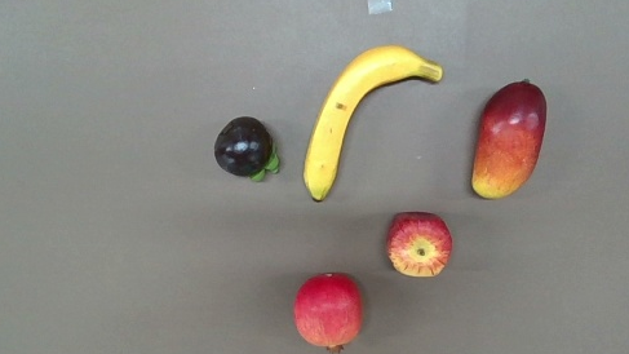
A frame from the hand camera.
longest side of the mango: 11 cm
lens-to-pomegranate distance: 52 cm
the mango physical width: 6 cm
the dark fruit - width: 6 cm
real distance the apple seen at (x=420, y=246) to the mango seen at (x=510, y=140): 14 cm
line length the dark fruit seen at (x=244, y=147) to the banana seen at (x=341, y=107): 11 cm
